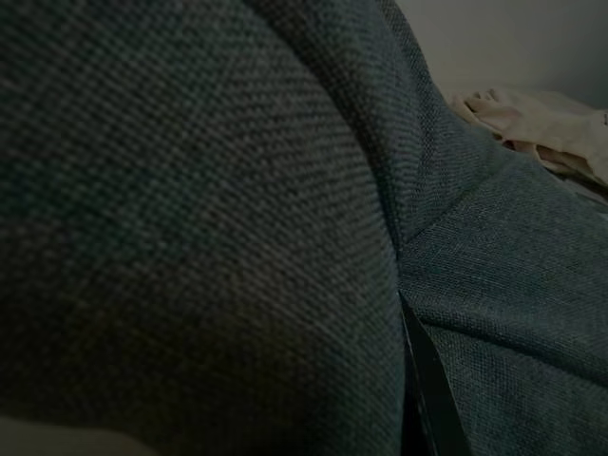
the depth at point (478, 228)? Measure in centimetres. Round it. Somewhere near 11 cm.
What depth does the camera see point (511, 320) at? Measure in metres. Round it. It's roughly 0.10 m from the lens.
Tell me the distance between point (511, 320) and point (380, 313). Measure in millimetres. That's roughly 57 mm.
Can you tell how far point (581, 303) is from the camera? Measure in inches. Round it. Estimated at 4 in.
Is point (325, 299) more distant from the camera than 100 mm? no
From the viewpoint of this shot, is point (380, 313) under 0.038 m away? no
